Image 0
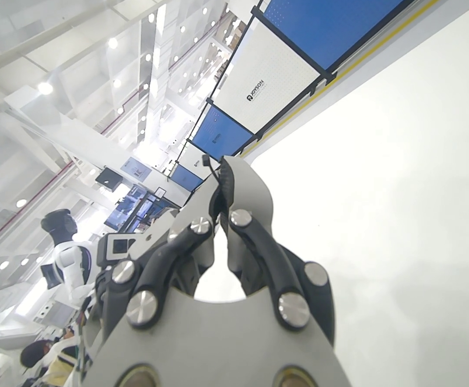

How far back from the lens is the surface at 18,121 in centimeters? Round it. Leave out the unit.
431
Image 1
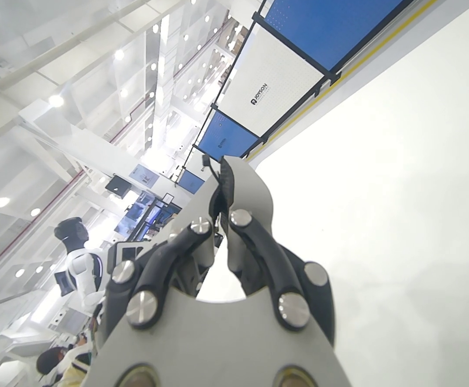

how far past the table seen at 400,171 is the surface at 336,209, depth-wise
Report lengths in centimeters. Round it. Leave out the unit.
6
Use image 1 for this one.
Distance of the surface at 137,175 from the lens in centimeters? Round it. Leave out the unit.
510
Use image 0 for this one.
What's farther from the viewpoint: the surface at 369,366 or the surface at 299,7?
surface at 299,7
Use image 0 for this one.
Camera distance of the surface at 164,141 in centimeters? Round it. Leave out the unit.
728
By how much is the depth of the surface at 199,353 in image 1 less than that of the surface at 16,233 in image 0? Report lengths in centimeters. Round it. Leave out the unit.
548
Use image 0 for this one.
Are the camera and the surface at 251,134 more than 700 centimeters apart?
No
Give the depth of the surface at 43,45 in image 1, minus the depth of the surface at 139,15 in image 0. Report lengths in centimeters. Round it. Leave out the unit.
-84
